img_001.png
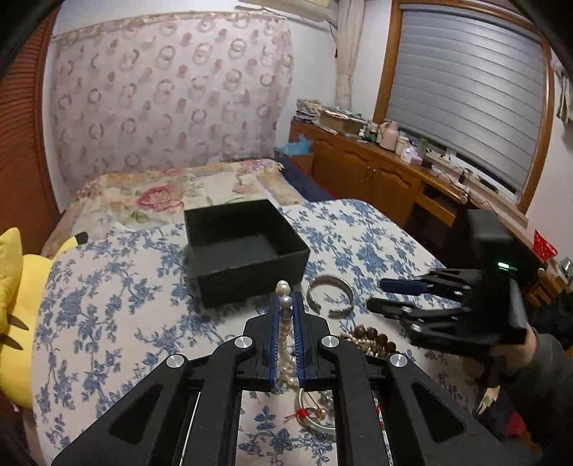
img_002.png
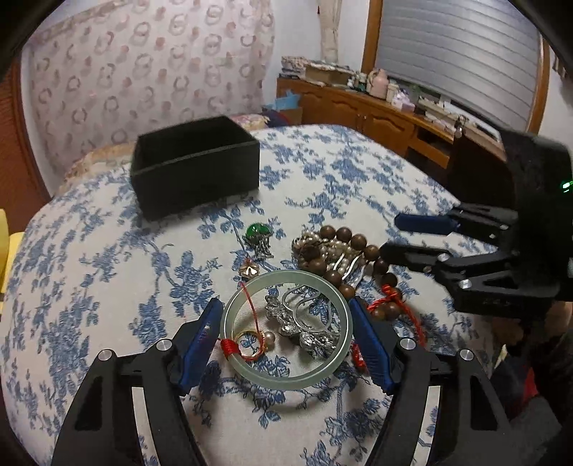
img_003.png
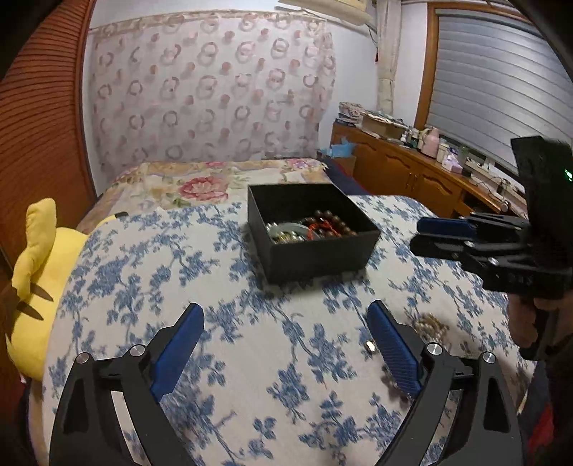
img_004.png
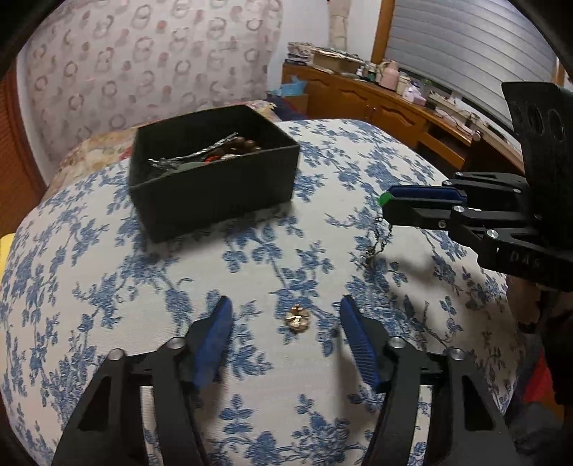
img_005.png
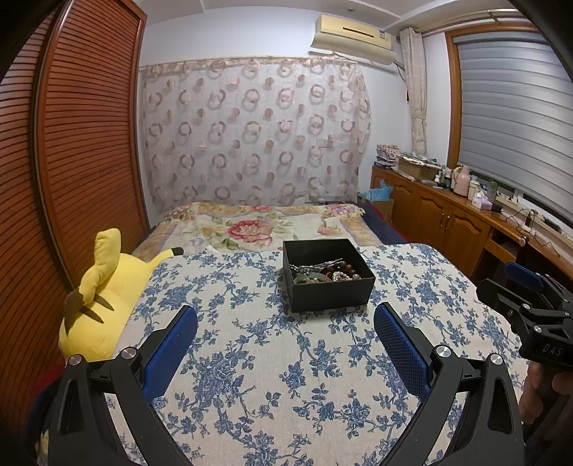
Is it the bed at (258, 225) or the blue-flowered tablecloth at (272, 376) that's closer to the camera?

blue-flowered tablecloth

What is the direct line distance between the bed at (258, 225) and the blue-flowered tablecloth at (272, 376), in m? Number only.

1.086

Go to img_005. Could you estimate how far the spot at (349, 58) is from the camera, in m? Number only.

1.594

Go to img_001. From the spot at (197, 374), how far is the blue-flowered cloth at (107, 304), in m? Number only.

0.232

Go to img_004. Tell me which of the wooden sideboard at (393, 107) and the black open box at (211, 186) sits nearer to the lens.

black open box

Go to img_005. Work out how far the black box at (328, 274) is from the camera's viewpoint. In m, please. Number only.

0.369

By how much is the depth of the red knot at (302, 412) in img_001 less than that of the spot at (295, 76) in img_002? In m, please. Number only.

1.507

